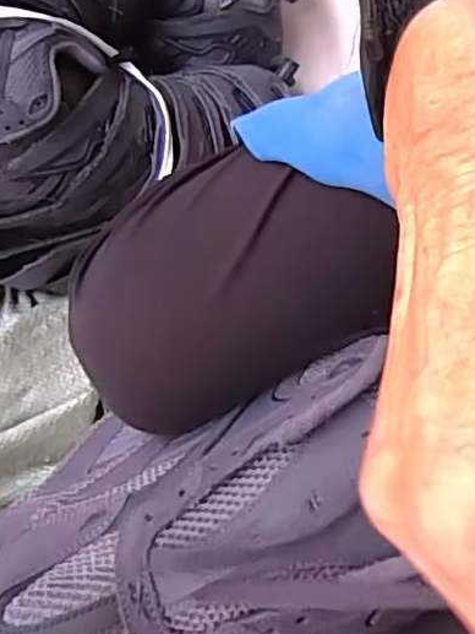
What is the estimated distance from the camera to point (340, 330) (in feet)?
0.99

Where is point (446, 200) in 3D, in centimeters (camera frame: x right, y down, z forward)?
(4.2, -2.4, 13.1)

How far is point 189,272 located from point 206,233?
0.059 feet

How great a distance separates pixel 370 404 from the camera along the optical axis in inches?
11.01

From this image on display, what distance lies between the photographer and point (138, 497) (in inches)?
11.75

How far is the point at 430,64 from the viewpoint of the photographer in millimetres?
138

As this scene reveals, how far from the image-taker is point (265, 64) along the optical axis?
702 millimetres

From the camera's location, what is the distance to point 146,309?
0.29 meters

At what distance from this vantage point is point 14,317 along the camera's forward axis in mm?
606

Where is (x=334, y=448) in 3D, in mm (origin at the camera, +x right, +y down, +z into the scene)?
(39, 48, 277)

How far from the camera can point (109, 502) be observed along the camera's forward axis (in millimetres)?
309

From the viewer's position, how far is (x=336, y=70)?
2.500 feet

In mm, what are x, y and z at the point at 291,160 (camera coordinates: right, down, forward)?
(25, -71, 295)

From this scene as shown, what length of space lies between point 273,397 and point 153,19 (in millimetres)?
515
